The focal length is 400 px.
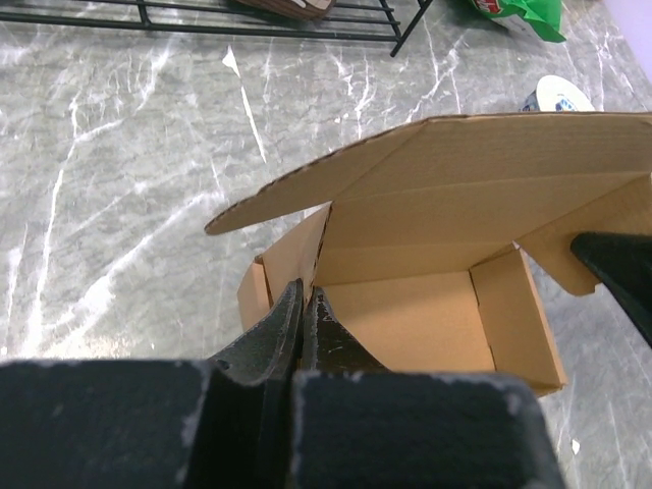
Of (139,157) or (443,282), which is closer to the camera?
(139,157)

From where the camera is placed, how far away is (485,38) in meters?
0.43

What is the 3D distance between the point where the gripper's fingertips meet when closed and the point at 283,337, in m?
0.06

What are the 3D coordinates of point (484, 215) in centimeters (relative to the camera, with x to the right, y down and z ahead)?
(7.6, -1.5, 18.9)

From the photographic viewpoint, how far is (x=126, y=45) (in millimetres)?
265

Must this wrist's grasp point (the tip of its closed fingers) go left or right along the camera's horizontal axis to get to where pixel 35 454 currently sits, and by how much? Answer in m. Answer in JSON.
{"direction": "left", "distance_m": 0.016}

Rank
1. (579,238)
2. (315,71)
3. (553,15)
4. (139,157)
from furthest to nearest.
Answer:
1. (553,15)
2. (315,71)
3. (139,157)
4. (579,238)

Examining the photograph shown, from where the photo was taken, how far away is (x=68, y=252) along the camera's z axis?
0.21 metres

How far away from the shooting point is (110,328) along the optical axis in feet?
0.68

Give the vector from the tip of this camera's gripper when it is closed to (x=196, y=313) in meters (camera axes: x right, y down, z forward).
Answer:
(-0.067, 0.020, 0.076)

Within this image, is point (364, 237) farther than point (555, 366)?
No

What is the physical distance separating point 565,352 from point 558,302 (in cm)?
4.3

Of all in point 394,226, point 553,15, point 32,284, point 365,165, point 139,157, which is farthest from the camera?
point 553,15

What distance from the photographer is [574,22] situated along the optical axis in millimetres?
529

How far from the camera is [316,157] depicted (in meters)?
0.29

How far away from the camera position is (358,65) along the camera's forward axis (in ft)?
1.12

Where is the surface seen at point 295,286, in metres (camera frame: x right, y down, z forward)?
(-0.010, 0.014, 0.140)

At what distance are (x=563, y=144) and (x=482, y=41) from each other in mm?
363

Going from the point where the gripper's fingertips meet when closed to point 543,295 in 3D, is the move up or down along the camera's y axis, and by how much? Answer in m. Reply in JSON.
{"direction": "down", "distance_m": 0.024}

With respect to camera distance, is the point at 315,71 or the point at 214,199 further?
the point at 315,71

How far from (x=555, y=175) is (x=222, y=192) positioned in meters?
0.19

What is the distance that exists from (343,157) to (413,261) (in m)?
0.15

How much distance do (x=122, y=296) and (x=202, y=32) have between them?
0.19 m

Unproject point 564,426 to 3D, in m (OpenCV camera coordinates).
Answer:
(0.181, 0.135, 0.297)

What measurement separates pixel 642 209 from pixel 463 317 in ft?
0.43

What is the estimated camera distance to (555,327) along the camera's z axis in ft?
1.07

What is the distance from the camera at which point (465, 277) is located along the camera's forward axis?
29.9 centimetres
